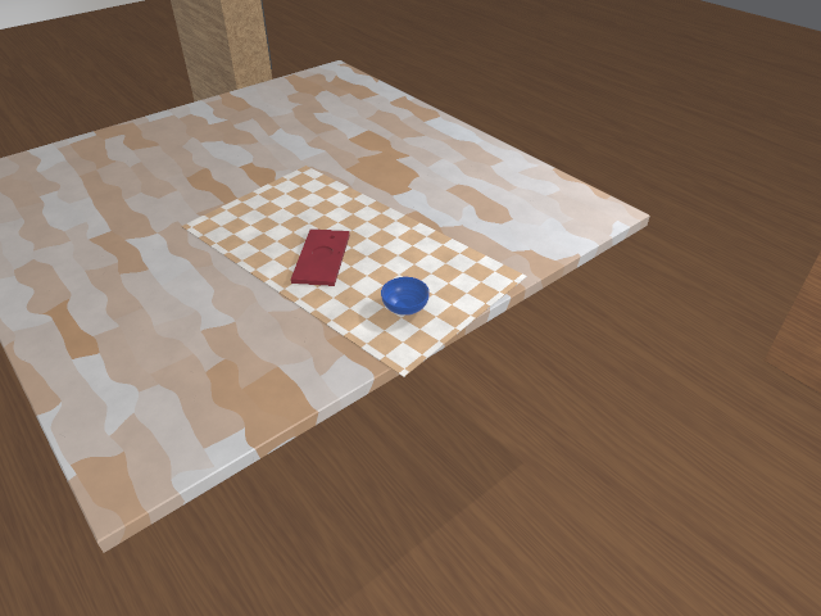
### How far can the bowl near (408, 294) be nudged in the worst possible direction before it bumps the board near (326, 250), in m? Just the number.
0.101

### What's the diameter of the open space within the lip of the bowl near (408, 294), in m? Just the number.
0.078

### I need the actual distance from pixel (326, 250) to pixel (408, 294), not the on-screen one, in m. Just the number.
0.205

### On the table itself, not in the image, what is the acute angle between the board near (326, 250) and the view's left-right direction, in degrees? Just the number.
84

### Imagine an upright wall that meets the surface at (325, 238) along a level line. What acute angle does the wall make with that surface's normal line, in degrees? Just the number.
1

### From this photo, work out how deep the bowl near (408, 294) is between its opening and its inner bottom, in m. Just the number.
0.032

